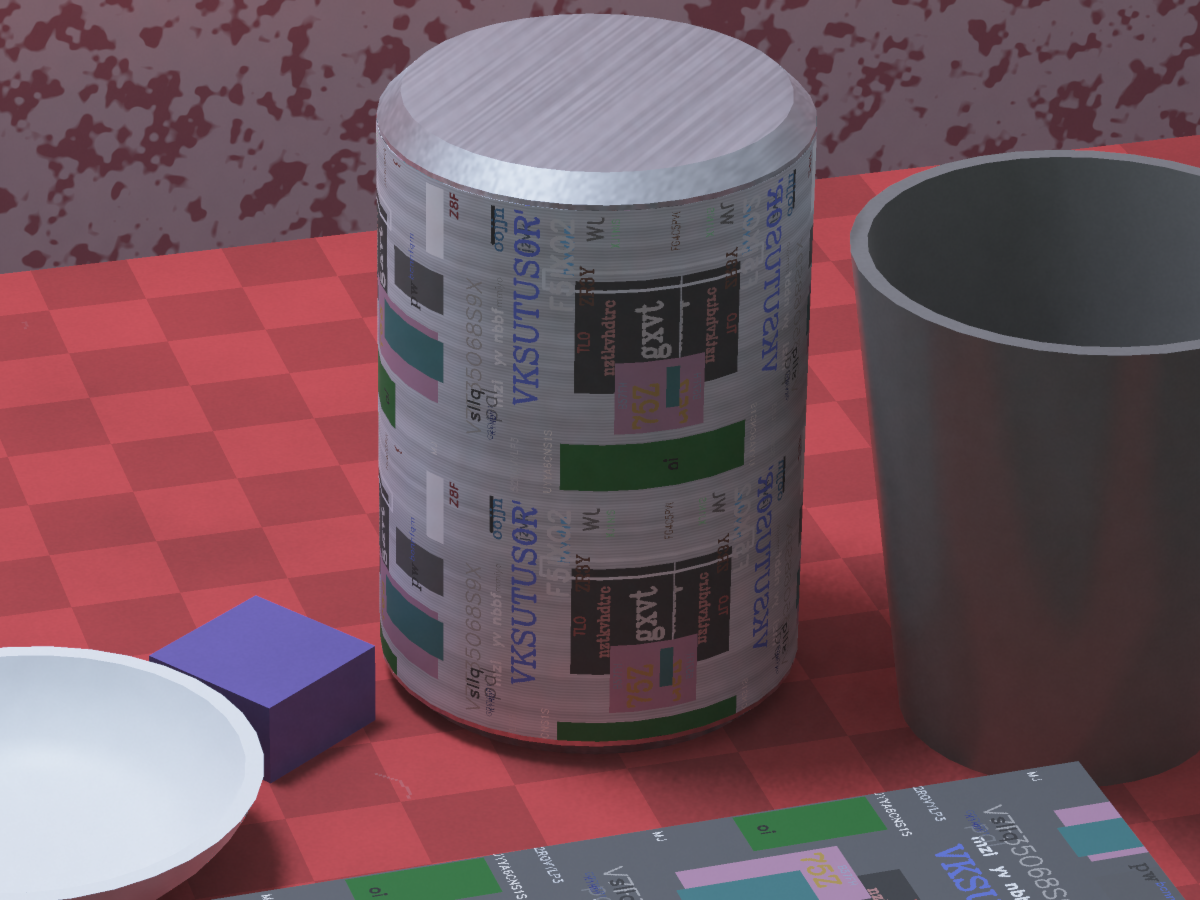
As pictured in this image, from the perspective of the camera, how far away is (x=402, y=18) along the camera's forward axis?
1.11 m

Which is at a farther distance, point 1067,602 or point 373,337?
point 373,337

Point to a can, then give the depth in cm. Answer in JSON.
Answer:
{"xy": [592, 378], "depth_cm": 81.9}

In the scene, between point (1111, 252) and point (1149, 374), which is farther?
point (1111, 252)

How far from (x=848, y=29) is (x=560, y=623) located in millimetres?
339

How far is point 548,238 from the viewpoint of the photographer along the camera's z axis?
80.8 cm

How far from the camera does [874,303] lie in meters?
0.82

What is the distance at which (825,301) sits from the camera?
1.01m

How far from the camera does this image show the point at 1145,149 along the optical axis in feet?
3.56

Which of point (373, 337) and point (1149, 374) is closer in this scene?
point (1149, 374)

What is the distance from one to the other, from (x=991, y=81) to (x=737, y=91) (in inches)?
13.36

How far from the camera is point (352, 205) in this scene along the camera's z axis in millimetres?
1132

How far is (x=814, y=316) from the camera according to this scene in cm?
100.9

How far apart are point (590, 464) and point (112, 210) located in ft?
1.03

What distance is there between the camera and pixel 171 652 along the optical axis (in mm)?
857

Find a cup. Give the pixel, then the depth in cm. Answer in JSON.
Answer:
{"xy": [1039, 455], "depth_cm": 81.1}

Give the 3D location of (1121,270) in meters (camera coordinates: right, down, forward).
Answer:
(0.091, -0.031, 0.871)

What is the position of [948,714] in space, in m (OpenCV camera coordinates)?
(0.060, 0.045, 0.852)

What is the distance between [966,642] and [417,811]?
0.318ft
